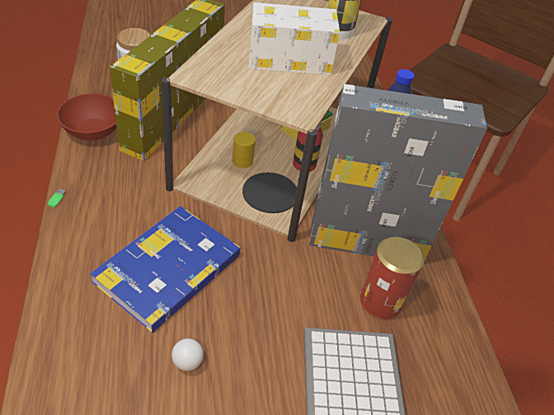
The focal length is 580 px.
depth to the box at 293,39:
34.3 in.
camera depth of the cylinder at 243,150:
41.2 in.
which farther the spot at pixel 384,222 vs the spot at pixel 345,127:
The spot at pixel 384,222.
camera-to-can at 391,277 distance:
32.1 in.
